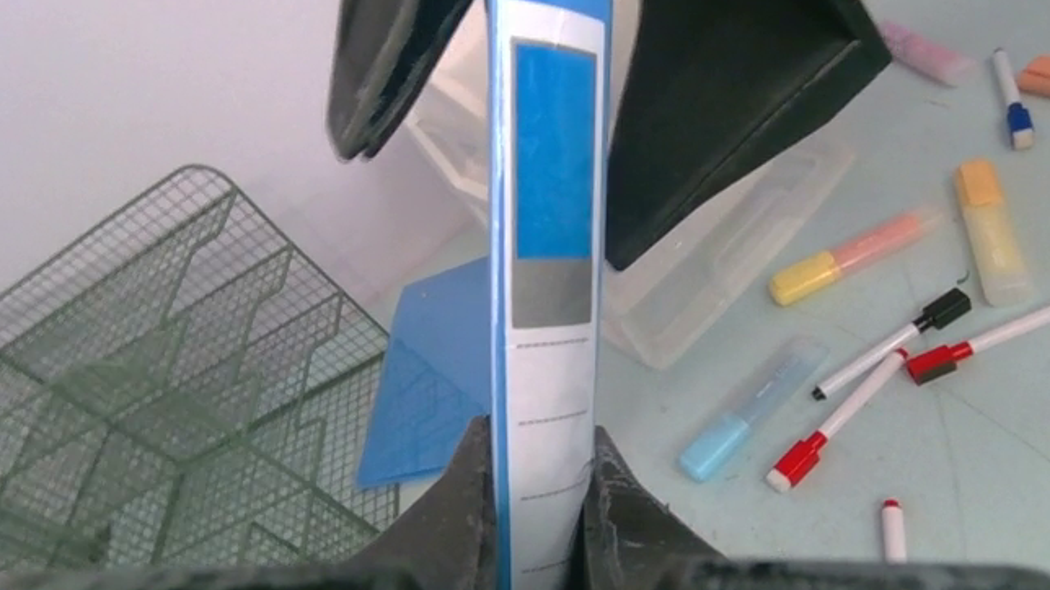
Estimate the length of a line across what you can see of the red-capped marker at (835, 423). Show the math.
True size ≈ 11.1 cm
Opposite edges: (773, 486), (905, 354)
Size in pixels = √((905 - 773)² + (486 - 354)²) = 187 px
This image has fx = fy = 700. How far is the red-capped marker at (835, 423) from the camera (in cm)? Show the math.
Distance = focal length × true size / size in pixels = 700 × 11.1 / 187 = 41.6 cm
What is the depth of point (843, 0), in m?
0.146
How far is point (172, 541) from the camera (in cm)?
68.7
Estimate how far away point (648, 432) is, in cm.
47.7
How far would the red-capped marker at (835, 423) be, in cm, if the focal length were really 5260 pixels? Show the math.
Distance = focal length × true size / size in pixels = 5260 × 11.1 / 187 = 312.2 cm
